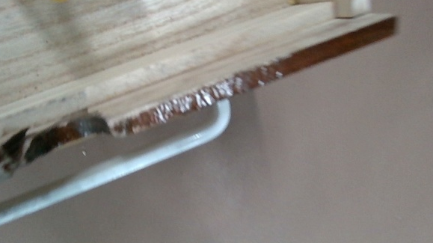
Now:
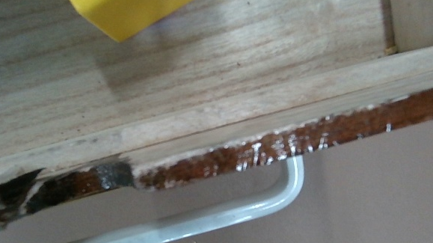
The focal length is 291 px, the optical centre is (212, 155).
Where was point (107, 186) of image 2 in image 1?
moved
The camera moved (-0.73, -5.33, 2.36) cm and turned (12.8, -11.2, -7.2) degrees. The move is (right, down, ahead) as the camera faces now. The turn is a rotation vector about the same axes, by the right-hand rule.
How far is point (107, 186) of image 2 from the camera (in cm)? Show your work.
Same point in image 1: it moved, so can't triangulate
Depth by eye ~ 10.2 cm
